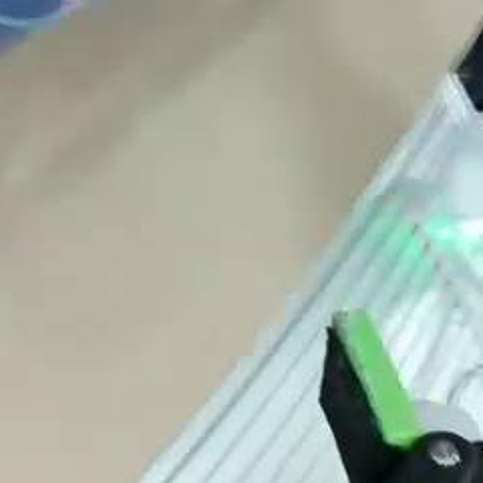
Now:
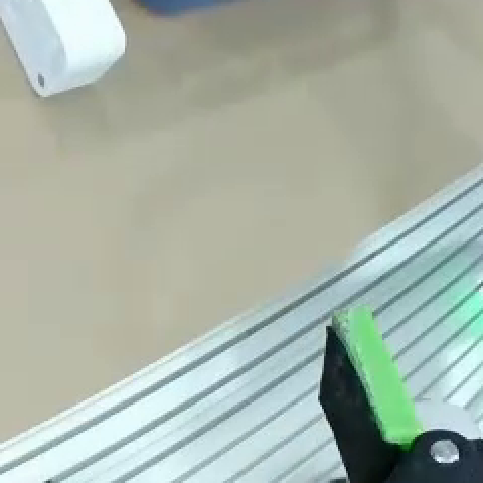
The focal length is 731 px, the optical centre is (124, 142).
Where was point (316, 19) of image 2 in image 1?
out of view
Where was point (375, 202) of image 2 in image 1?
[295, 236]
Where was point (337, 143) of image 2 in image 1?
[235, 175]
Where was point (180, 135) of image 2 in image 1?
[16, 254]
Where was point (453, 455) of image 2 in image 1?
on the gripper
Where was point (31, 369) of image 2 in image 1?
out of view
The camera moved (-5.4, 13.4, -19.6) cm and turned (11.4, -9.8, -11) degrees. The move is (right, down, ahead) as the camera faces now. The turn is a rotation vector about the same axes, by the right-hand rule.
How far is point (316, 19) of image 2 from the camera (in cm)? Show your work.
In image 1: out of view, so can't triangulate
Depth by eye: about 68.5 cm
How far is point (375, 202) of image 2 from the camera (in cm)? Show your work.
In image 1: (295, 236)
Lens distortion: too large to triangulate
Depth by eye: about 64.1 cm
